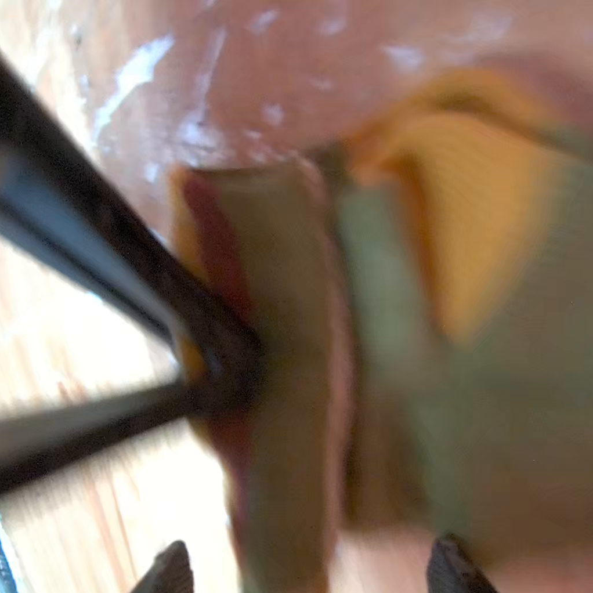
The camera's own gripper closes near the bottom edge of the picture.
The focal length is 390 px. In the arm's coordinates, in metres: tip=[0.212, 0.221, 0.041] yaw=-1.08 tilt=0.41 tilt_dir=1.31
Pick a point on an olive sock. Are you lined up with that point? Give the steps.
Olive sock: pixel (581, 372)
Spot straight below the gripper: (307, 557)
Gap right in the picture: about 0.062 m
Gap up in the picture: about 0.041 m
Picture right, in the arm's axes = (cos(yaw), sin(yaw)) = (cos(-1.08), sin(-1.08)) = (0.471, -0.882)
Picture up, in the arm's axes = (-sin(yaw), cos(yaw)) = (0.882, 0.471)
Move = gap right * picture right + gap up * picture up = 0.062 * (0.471, -0.882) + 0.041 * (0.882, 0.471) = (0.065, -0.035) m
Goal = tip + move = (0.212, 0.221) + (0.065, -0.035) = (0.277, 0.186) m
Distance to move = sqrt(0.065^2 + (-0.035)^2) = 0.074 m
Lined up (within 0.02 m)? 0.074 >= 0.02, so no
